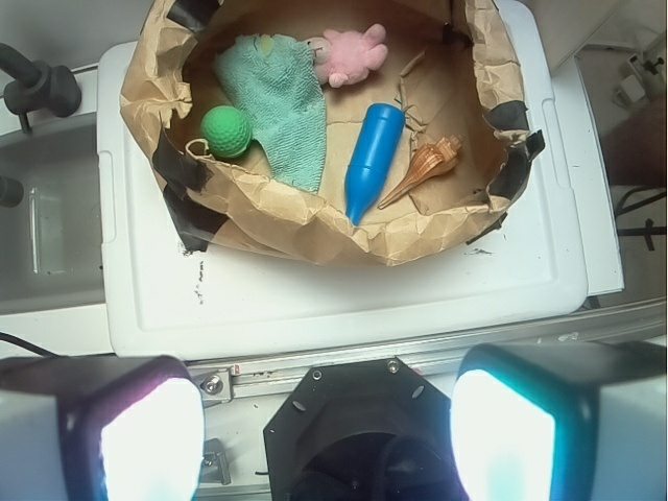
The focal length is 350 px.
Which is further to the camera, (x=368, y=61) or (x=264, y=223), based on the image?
(x=368, y=61)

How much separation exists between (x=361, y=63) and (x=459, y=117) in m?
0.095

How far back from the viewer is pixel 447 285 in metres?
0.273

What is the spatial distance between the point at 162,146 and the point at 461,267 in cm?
22.9

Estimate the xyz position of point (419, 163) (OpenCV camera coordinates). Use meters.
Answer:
(0.081, -0.073, 0.271)

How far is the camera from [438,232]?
18.3cm

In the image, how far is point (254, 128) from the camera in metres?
0.281

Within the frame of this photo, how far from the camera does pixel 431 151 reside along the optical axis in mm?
267

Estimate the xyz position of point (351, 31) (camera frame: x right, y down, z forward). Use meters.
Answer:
(0.028, -0.186, 0.277)

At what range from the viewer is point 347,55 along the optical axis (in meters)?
0.274

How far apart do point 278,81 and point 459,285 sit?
22.2cm

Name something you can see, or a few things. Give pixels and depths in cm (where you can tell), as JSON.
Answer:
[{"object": "black hexagonal base plate", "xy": [349, 427]}, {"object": "blue pin", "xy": [371, 156], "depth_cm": 26.8}, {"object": "shell", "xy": [426, 167], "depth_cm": 26.8}, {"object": "paper-lined basket", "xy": [314, 223], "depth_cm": 17.4}]

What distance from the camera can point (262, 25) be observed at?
10.99 inches

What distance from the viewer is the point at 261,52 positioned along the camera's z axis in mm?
277

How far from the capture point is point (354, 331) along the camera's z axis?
0.896 feet

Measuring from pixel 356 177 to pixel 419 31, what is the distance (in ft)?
0.481

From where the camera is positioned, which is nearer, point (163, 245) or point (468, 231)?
point (468, 231)
